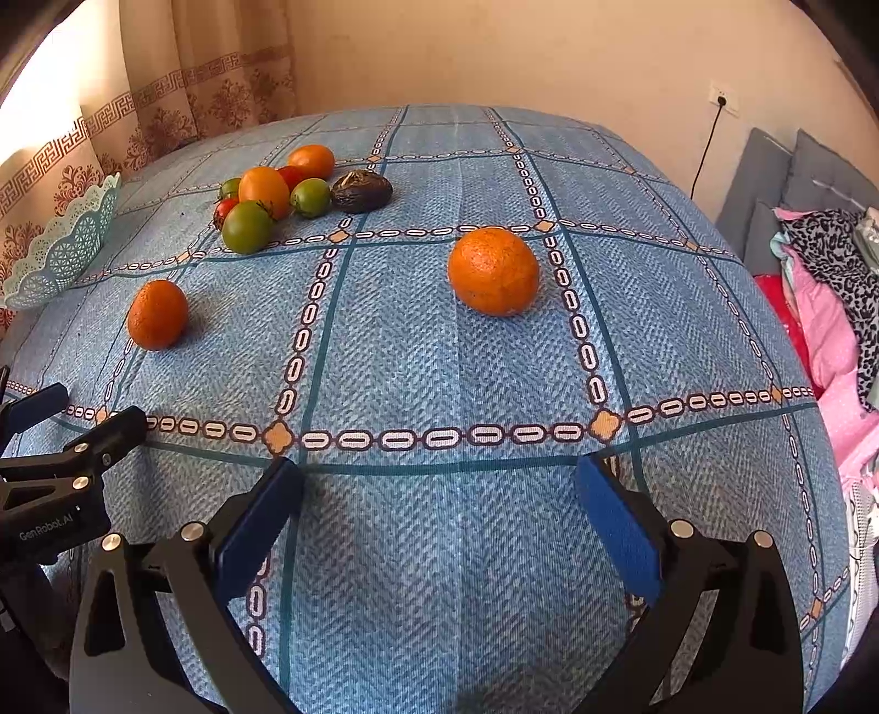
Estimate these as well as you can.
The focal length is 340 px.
Ignore everything else; how wide is the large round orange fruit at <493, 268> (millimeters)?
Answer:
I'd say 37 millimetres.
How much distance separates the camera from the large round orange fruit at <493, 268> (millimeters)?
Answer:
Close to 125 millimetres.
How far from the camera would you say the blue checked bedspread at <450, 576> is (millimeters)?
Answer:
89 millimetres or so.
